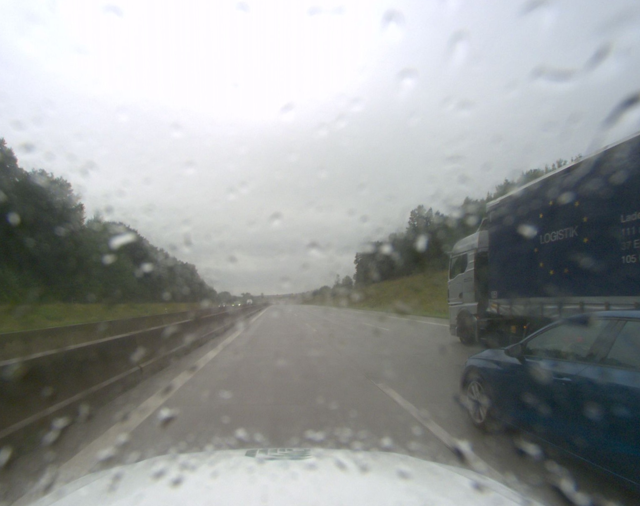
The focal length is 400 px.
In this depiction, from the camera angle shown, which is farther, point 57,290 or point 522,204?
point 57,290

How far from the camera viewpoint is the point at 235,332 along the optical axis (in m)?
17.9

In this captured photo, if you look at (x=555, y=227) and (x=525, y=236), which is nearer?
(x=555, y=227)

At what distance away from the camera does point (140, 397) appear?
18.8ft

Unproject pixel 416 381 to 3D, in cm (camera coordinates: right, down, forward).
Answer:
(167, 230, 726)

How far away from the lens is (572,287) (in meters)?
8.35

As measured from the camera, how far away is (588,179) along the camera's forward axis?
27.6 feet

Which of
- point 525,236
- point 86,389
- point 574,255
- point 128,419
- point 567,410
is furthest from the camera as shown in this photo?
point 525,236

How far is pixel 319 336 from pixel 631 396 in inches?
527

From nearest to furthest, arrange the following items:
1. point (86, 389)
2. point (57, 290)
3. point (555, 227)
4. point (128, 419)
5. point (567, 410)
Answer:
point (567, 410) < point (128, 419) < point (86, 389) < point (555, 227) < point (57, 290)

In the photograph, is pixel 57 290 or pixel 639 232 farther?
pixel 57 290

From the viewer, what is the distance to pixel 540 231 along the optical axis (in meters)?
9.70

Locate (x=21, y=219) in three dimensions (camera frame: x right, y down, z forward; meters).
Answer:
(-48.50, -5.35, 59.97)

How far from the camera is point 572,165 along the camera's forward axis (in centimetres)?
874

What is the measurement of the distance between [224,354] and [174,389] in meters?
4.09

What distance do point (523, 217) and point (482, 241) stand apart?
1998 millimetres

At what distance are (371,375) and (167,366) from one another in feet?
14.8

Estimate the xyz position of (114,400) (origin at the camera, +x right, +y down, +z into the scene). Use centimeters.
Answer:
(-322, 224, 565)

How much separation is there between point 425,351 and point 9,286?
61.4 meters

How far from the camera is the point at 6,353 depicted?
735 cm

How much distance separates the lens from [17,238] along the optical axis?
58.9 m

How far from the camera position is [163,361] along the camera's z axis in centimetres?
847

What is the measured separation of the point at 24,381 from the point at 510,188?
10.7 m
